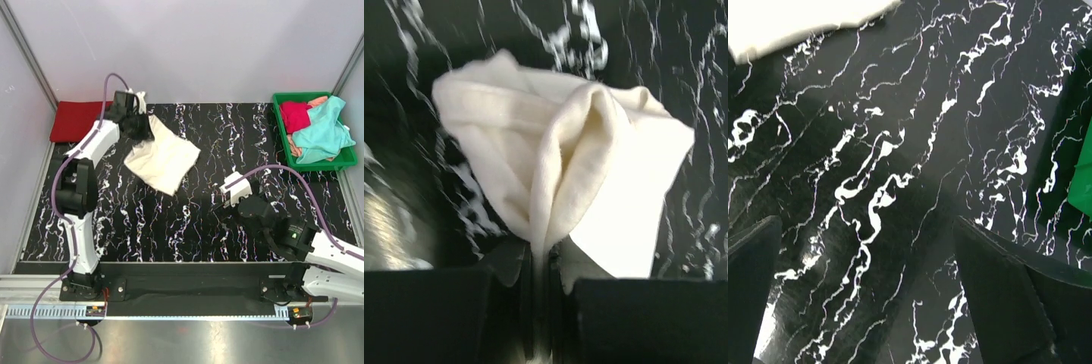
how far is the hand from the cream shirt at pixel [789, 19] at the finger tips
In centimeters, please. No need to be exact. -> I'd put it at 29 cm.
